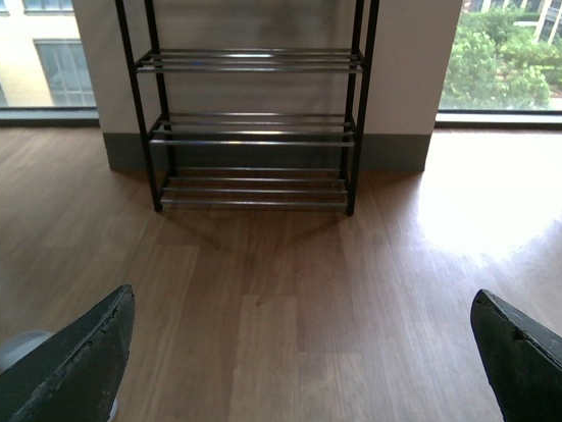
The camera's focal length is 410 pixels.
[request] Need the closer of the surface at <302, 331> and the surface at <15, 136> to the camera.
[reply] surface at <302, 331>
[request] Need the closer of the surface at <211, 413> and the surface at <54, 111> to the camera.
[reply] surface at <211, 413>
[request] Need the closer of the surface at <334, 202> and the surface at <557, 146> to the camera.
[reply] surface at <334, 202>
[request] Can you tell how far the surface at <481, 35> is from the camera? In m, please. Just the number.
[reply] 1.43
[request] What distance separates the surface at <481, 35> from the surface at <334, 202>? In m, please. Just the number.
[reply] 0.89
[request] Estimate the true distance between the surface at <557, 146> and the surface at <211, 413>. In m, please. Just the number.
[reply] 1.42
